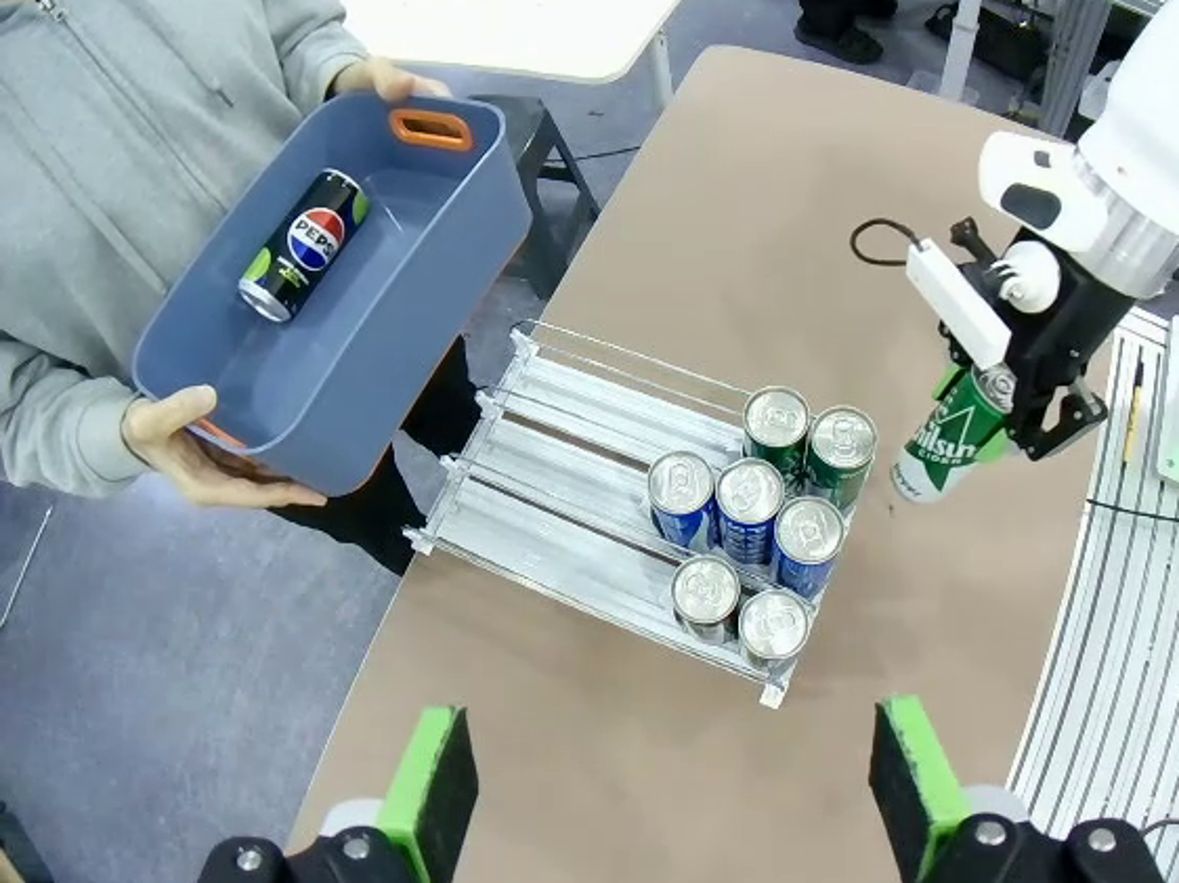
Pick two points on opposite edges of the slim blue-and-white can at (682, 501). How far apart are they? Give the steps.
True span ≈ 4.7 cm
Endpoints: (651, 501), (714, 501)
Span in the image = 714 - 651 = 63 px
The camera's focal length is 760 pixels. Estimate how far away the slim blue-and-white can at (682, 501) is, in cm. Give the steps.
Distance = focal length · true span / span in the image = 760 · 4.7 / 63 = 56.7 cm
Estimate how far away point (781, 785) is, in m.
0.614
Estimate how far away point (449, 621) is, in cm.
68.8
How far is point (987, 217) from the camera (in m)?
0.794
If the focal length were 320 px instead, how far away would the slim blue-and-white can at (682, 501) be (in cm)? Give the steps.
Distance = focal length · true span / span in the image = 320 · 4.7 / 63 = 23.9 cm
